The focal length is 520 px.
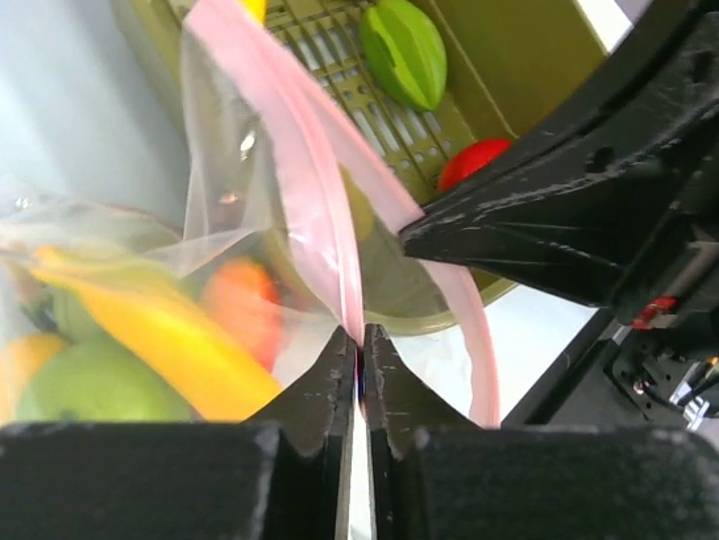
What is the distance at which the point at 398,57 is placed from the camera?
43.0 centimetres

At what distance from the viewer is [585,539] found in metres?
0.030

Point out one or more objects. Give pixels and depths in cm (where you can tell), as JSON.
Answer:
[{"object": "pink zipper strip", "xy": [296, 127]}, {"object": "green starfruit", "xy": [404, 53], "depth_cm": 43.1}]

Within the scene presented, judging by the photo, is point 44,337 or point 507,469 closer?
point 507,469

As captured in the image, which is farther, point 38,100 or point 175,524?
point 38,100

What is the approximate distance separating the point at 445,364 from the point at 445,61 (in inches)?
10.31

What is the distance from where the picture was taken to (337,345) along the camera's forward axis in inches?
5.07

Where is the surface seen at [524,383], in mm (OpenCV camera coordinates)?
(151, 104, 465)

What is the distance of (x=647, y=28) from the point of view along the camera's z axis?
0.139m

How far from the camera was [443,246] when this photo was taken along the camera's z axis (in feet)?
0.616

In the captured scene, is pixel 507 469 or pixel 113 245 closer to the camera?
pixel 507 469

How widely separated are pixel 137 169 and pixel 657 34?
0.357 metres

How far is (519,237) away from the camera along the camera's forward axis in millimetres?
179

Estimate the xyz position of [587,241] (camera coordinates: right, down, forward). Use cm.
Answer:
(7.7, -1.0, 17.3)

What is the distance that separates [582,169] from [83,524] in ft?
0.517

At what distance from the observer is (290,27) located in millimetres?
444

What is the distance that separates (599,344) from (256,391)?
381 millimetres

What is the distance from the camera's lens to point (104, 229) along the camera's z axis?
0.351 metres
